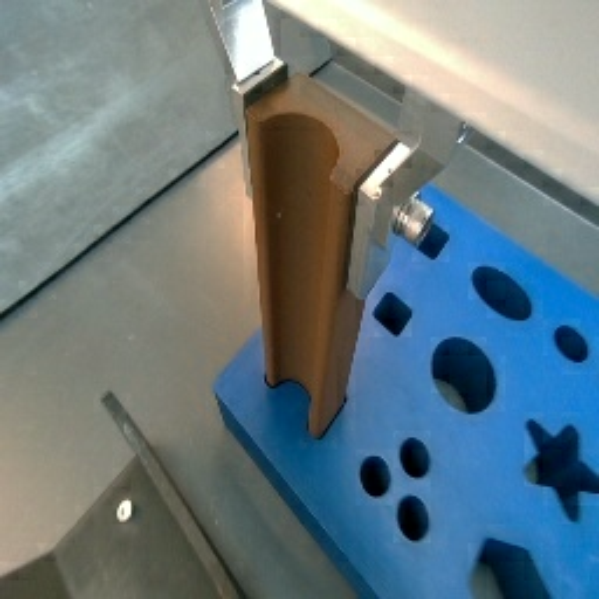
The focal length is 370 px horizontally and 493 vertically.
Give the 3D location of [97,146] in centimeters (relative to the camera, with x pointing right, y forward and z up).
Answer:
(-19.5, 36.2, 11.5)

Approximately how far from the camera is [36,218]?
336 millimetres

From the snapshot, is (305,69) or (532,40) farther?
(305,69)

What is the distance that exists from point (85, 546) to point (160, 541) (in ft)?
0.164

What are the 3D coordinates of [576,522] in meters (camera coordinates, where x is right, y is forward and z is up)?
(0.161, 0.206, -0.095)

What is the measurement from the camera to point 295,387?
0.243 metres

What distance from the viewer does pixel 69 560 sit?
0.238 metres

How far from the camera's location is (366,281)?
12.2cm

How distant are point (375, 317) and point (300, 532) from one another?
0.420ft

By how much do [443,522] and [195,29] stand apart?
43.1 cm

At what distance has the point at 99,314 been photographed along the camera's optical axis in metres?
0.329

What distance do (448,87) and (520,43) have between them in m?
0.014

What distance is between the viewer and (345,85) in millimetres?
488

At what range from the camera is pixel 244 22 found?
0.386 ft

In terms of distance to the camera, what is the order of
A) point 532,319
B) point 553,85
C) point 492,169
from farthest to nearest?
point 492,169 > point 532,319 > point 553,85

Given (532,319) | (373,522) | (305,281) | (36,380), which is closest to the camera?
(305,281)

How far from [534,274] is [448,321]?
0.270 feet

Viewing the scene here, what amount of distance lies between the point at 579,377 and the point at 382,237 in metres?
0.219

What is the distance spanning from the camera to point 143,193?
0.387m

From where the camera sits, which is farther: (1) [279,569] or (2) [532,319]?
(2) [532,319]

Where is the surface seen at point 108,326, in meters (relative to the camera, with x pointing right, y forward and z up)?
(-0.164, 0.324, -0.018)

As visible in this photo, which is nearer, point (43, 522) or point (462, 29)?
point (462, 29)

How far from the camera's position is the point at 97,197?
1.191 feet
